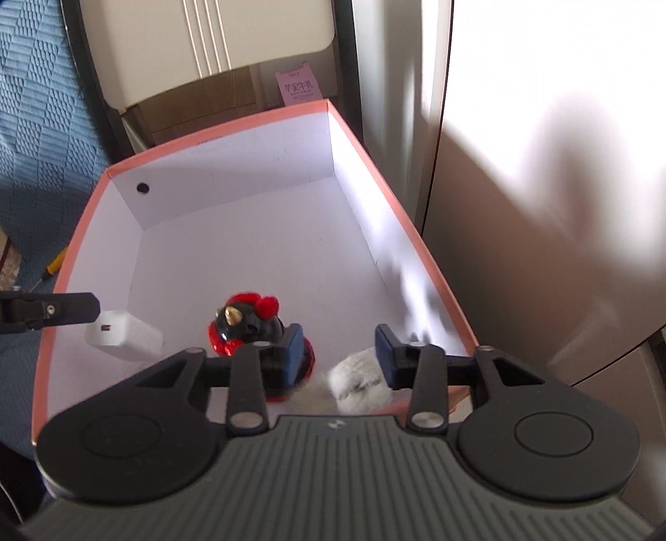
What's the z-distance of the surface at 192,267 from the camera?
0.319 metres or so.
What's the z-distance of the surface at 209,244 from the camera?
0.339 metres or so.
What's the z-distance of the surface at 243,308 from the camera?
0.187 metres or so.
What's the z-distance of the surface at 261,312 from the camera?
0.189 metres or so.
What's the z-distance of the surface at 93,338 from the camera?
0.173 metres or so.
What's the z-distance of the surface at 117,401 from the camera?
0.052 metres or so.
